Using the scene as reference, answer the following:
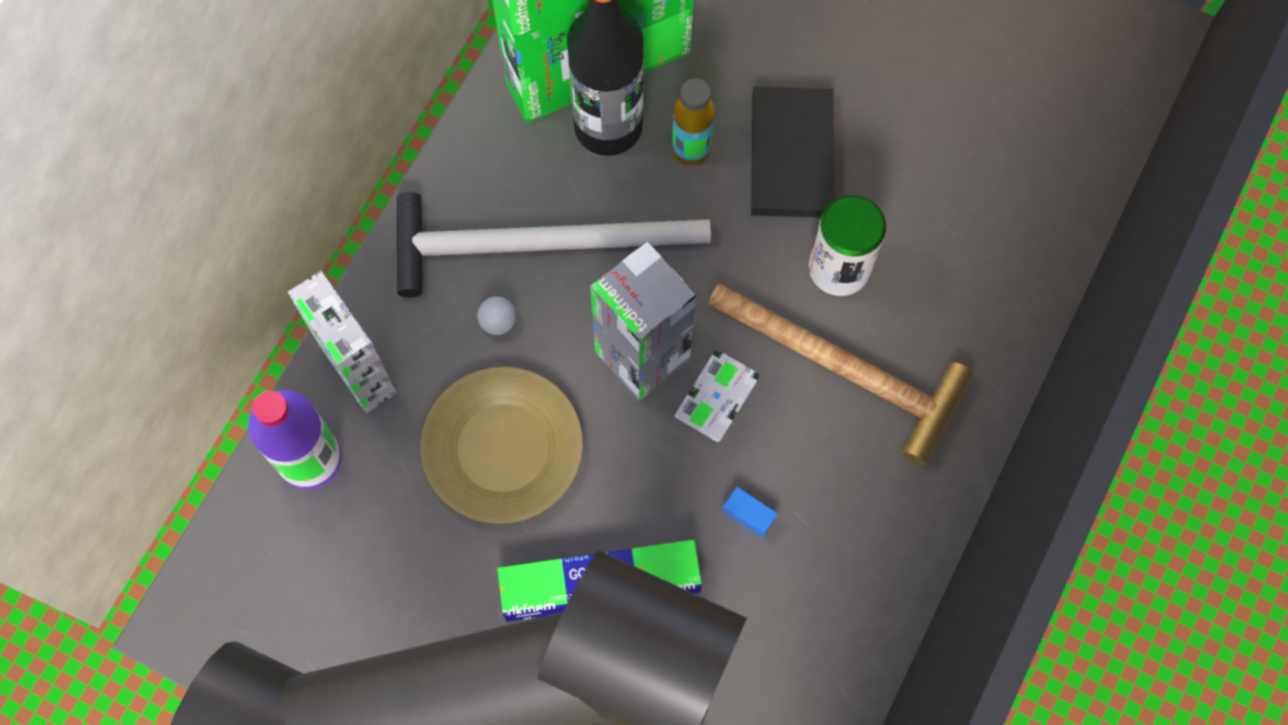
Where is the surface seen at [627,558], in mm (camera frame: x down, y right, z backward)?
(192, -16, -1576)

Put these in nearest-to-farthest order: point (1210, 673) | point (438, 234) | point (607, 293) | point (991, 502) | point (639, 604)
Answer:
1. point (639, 604)
2. point (607, 293)
3. point (991, 502)
4. point (438, 234)
5. point (1210, 673)

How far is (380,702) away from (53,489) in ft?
3.847

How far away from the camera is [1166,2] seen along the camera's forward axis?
71.47 inches

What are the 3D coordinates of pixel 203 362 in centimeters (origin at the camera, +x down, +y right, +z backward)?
(-0.1, -63.7, -232.7)

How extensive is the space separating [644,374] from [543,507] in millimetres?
170

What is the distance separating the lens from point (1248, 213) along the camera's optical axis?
8.659 ft

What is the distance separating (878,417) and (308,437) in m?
0.578

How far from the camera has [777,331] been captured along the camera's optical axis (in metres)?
1.669

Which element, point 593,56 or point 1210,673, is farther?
point 1210,673

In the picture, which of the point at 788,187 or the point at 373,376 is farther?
the point at 788,187

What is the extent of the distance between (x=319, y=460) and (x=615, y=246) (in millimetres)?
385

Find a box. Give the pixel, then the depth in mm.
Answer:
(792, 151), 1733 mm

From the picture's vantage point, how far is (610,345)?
1.600 metres

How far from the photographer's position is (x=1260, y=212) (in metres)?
2.640

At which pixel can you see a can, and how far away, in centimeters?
(846,245), 159.2 centimeters

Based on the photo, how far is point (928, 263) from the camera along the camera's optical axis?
1718 mm

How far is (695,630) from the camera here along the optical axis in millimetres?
1008

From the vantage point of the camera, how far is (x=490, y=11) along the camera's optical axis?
108.17 inches
